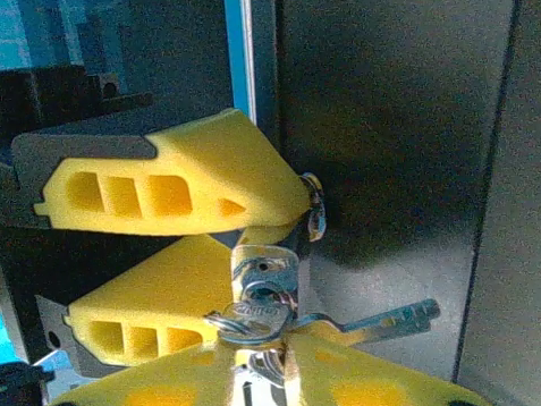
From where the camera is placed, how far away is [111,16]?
639 mm

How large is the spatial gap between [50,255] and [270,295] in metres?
0.083

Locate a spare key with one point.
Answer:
(388,319)

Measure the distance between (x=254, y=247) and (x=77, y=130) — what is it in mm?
53

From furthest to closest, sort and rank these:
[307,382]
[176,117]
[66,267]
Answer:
[66,267] → [176,117] → [307,382]

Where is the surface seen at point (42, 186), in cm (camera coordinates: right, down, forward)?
(-5.8, -0.4, 11.1)

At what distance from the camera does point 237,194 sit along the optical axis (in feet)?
0.335

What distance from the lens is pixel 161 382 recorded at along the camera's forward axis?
0.232 ft

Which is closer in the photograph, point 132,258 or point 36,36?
point 132,258

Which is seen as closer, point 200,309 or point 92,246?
point 200,309

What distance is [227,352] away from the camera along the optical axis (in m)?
0.081

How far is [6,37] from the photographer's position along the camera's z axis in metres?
0.588

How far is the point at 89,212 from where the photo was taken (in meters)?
0.112

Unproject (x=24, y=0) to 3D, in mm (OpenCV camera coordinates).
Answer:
(-339, -278, 584)

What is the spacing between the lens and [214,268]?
141 mm

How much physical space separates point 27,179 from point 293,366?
0.267 feet

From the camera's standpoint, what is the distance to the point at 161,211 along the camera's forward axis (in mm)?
109

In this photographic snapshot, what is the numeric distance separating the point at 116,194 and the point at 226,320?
4.4cm
